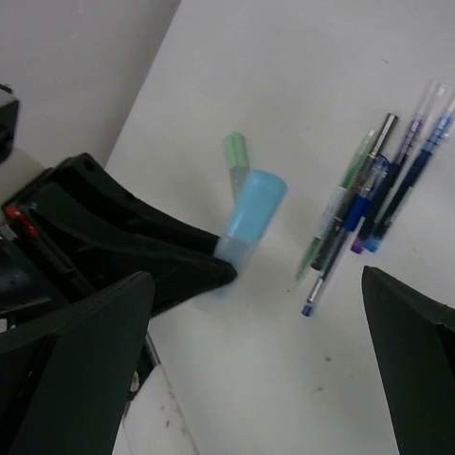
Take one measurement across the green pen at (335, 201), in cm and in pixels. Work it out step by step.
Real span ≈ 14.7 cm
Edges: (296, 280), (372, 129)
Span in pixels = √((372 - 296)² + (280 - 129)²) = 169 px
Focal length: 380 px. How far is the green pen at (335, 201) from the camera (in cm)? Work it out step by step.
Depth = focal length · real span / span in pixels = 380 · 14.7 / 169 = 33.1 cm
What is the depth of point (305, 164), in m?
0.35
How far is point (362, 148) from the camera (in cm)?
30.9
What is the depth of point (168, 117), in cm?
54.0
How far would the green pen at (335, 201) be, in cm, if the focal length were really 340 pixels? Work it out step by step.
Depth = focal length · real span / span in pixels = 340 · 14.7 / 169 = 29.6 cm
